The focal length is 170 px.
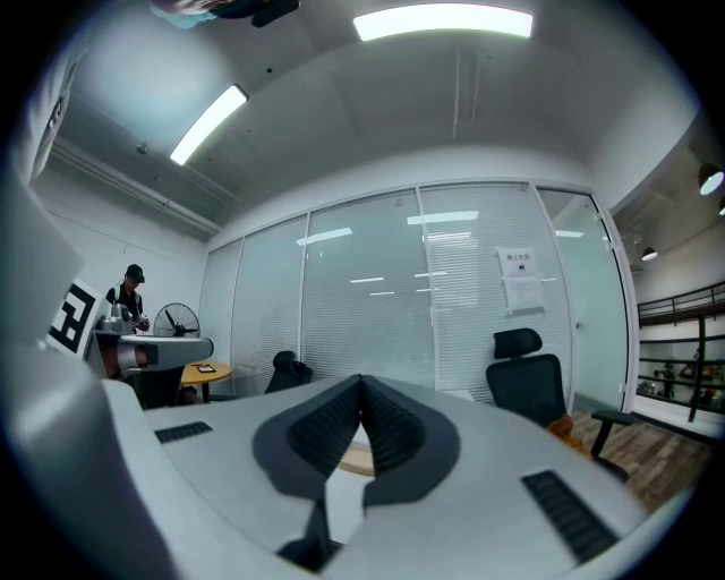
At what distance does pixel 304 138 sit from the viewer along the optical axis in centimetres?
181.0

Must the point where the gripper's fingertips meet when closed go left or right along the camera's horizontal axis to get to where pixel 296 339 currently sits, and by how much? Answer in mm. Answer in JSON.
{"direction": "left", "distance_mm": 583}

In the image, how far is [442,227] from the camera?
122.8 cm

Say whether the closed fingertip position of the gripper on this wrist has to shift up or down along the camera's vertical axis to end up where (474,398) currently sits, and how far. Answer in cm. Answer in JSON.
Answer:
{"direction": "down", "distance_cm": 67.3}

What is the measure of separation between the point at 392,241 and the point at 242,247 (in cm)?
189.7

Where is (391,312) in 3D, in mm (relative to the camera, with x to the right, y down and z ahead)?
(194, 155, 1211)

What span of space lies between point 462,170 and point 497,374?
167.4cm

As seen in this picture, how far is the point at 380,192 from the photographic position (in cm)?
142.6

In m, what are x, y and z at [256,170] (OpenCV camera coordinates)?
(-1.739, -1.942, 2.147)

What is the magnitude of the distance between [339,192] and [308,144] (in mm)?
1204

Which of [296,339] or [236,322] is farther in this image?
[236,322]

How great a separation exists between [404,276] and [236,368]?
6.680 feet

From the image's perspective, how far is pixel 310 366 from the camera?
1305 mm

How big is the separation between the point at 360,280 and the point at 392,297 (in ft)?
0.93

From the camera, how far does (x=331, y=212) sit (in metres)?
1.57

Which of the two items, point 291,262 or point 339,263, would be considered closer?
point 339,263

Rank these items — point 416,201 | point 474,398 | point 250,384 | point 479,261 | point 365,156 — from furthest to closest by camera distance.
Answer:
1. point 365,156
2. point 250,384
3. point 416,201
4. point 479,261
5. point 474,398

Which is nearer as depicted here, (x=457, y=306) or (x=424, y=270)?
(x=457, y=306)

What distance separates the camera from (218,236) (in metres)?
2.22

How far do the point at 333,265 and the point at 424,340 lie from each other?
92.9cm

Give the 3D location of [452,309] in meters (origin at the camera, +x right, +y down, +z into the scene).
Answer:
(0.606, 0.132, 1.092)

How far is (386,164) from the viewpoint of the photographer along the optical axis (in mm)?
1506

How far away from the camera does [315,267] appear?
58.35 inches

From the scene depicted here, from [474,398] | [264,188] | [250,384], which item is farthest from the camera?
[264,188]

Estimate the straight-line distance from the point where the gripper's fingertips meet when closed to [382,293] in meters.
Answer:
1.16

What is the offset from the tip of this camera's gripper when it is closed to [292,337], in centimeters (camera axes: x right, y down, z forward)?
(-62.1, 35.4, 129.9)

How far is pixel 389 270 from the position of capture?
4.198 feet
